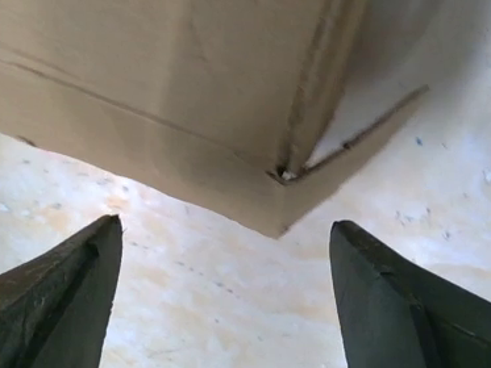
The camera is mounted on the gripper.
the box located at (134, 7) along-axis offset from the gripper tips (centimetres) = 1.8
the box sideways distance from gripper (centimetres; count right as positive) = -1.8
